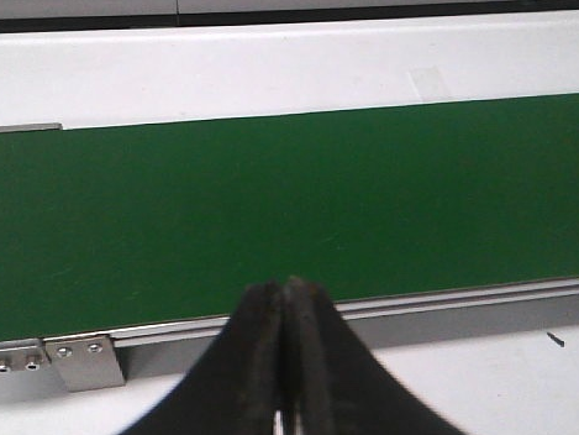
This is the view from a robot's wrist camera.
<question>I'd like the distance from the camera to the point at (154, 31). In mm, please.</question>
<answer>Somewhere near 571 mm.</answer>
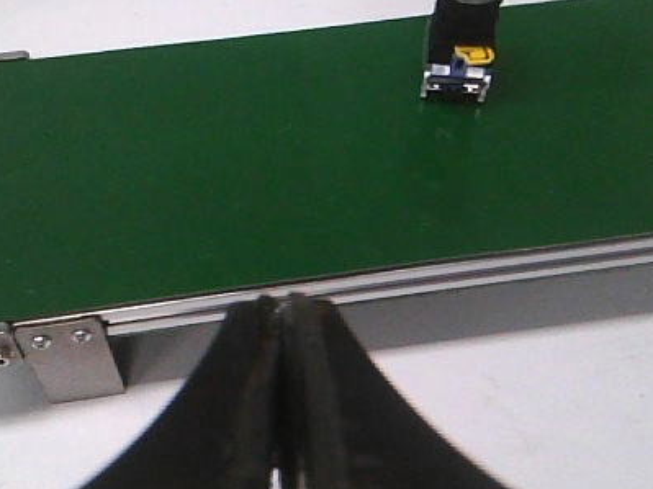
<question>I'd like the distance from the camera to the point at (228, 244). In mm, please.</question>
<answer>Somewhere near 333 mm.</answer>
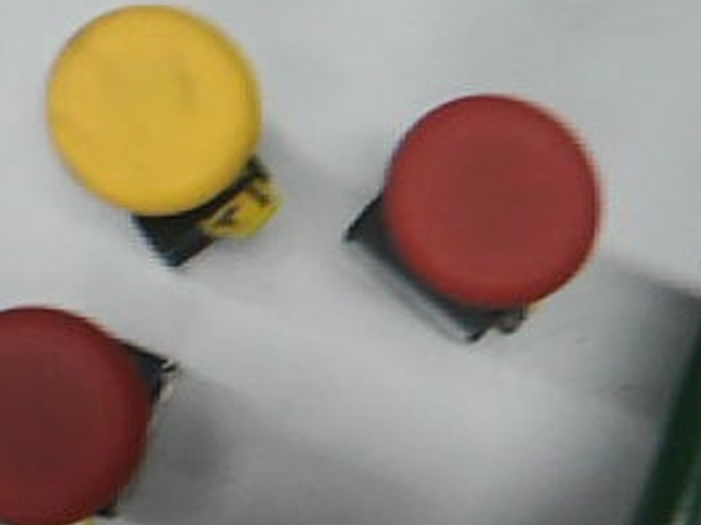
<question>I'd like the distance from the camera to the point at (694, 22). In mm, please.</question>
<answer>Somewhere near 317 mm.</answer>
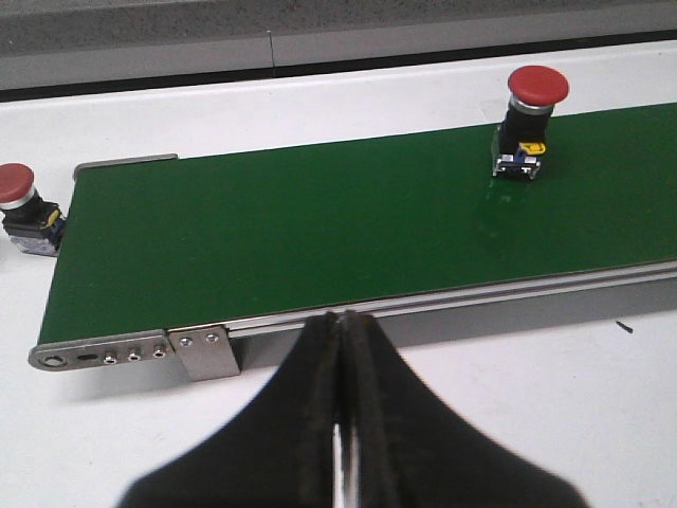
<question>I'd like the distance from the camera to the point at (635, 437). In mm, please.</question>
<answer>Somewhere near 337 mm.</answer>
